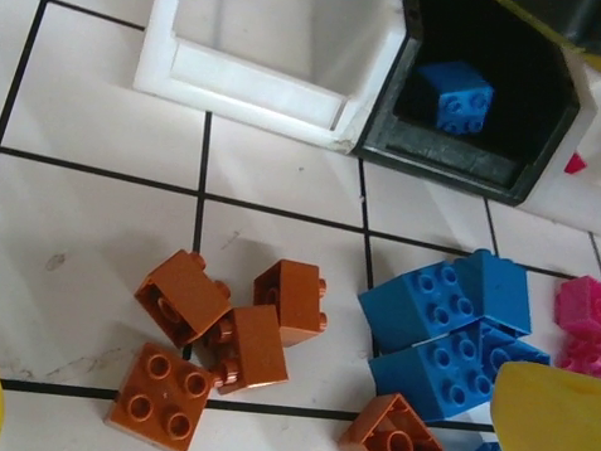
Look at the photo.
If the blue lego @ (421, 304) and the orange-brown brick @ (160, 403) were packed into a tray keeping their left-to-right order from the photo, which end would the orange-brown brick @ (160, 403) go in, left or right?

left

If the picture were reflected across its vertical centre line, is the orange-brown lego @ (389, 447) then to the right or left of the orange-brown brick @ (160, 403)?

left

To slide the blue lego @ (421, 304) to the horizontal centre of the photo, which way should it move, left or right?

left

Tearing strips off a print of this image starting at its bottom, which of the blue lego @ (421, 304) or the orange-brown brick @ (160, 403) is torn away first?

the orange-brown brick

